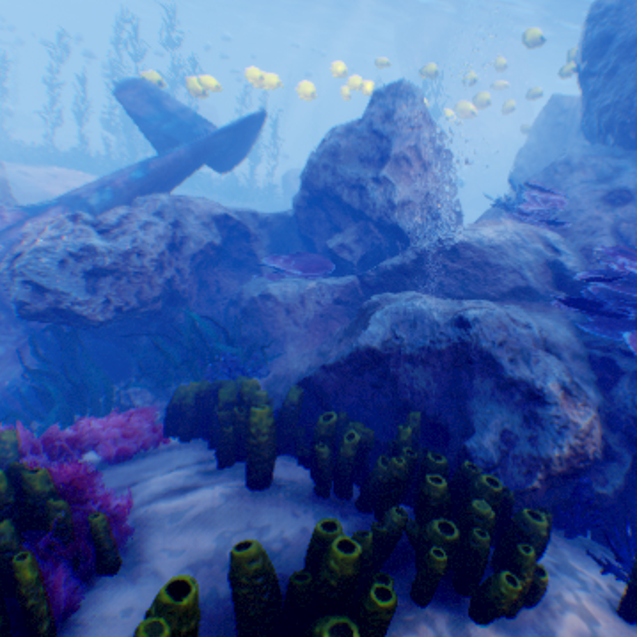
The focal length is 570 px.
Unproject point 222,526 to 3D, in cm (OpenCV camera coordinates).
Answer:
(-58, 132, 396)

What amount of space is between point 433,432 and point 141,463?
250 centimetres

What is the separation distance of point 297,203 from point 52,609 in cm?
844

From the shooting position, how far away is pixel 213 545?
12.4 feet

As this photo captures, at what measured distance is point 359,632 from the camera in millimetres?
2762

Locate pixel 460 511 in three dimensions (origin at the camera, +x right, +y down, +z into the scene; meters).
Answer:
(0.95, 1.26, 3.74)

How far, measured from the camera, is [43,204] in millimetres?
10105

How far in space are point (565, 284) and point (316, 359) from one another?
3.63 metres

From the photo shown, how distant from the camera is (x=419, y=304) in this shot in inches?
213

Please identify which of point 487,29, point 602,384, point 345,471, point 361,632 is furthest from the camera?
point 487,29

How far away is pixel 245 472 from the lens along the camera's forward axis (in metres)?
4.72

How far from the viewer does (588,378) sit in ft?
17.8

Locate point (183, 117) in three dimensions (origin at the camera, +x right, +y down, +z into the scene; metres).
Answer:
(-2.94, -4.57, 13.19)

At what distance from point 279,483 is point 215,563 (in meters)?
0.96

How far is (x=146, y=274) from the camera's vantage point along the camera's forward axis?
26.7 feet

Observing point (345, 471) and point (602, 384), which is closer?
point (345, 471)

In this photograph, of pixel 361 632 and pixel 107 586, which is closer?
pixel 361 632

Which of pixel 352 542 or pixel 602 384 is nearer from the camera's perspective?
pixel 352 542

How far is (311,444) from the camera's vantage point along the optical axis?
4.69m

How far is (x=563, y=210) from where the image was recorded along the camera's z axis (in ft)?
30.0

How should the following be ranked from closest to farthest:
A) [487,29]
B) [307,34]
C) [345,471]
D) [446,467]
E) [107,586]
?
[107,586] → [446,467] → [345,471] → [487,29] → [307,34]

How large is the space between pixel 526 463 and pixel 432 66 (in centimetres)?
1455

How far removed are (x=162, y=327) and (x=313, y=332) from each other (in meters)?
2.32
